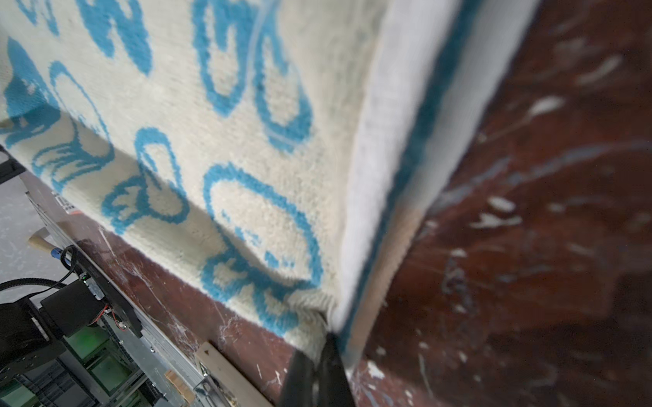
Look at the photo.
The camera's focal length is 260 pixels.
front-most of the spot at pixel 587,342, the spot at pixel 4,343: the spot at pixel 587,342
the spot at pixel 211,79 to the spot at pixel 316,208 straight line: 40mm
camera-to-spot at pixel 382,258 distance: 66mm
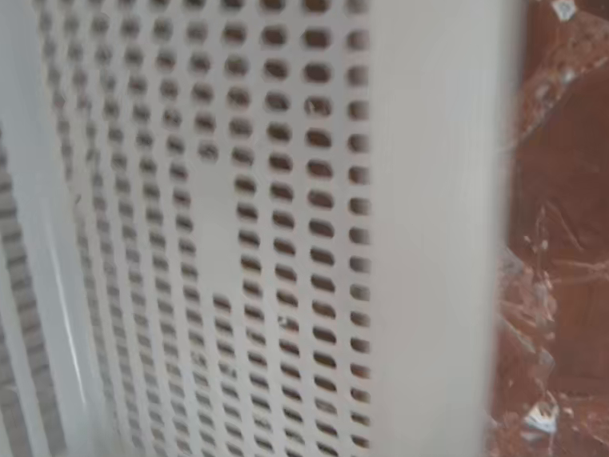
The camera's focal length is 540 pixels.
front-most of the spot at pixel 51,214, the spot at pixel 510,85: the spot at pixel 510,85
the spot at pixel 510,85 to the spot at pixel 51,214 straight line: 183mm
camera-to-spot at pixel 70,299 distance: 248mm
